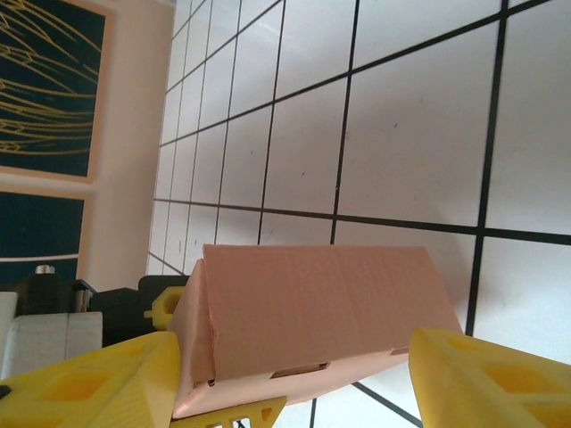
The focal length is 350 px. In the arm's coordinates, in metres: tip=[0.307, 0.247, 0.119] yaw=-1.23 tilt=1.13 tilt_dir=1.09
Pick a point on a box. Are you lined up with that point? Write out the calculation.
Box: at (294, 323)
Spot straight below the gripper: (496, 329)
Offset right in the image ≈ -0.014 m
Offset up in the image ≈ 0.005 m
Image right, in the arm's axes = (cos(yaw), sin(yaw)) = (cos(-1.23), sin(-1.23)) = (0.334, -0.942)
Image up, in the arm's axes = (-sin(yaw), cos(yaw)) = (0.942, 0.334)
Move = offset right × image right + offset up × image up = -0.014 × (0.334, -0.942) + 0.005 × (0.942, 0.334) = (0.000, 0.015) m
New position = tip + move = (0.307, 0.247) + (0.000, 0.015) = (0.307, 0.262) m
Length of the move = √(0.000² + 0.015²) = 0.015 m
Lined up (within 0.02 m)? 0.015 < 0.02, so yes
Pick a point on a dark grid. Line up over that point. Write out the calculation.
Dark grid: at (478, 231)
Spot straight below the gripper: (496, 329)
Offset right in the image ≈ 0.000 m
Offset up in the image ≈ 0.042 m
Image right, in the arm's axes = (cos(yaw), sin(yaw)) = (cos(-1.23), sin(-1.23)) = (0.334, -0.942)
Image up, in the arm's axes = (-sin(yaw), cos(yaw)) = (0.942, 0.334)
Move = offset right × image right + offset up × image up = 0.000 × (0.334, -0.942) + 0.042 × (0.942, 0.334) = (0.040, 0.014) m
New position = tip + move = (0.307, 0.247) + (0.040, 0.014) = (0.347, 0.261) m
Length of the move = √(0.040² + 0.014²) = 0.042 m
Already lined up (within 0.02 m)? 0.042 ≥ 0.02, so no
